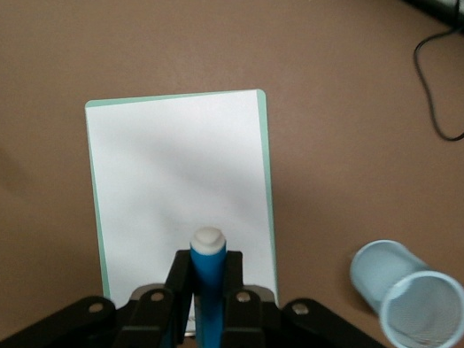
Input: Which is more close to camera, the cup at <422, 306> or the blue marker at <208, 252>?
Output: The blue marker.
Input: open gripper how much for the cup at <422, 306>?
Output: My estimate is 8.0 centimetres.
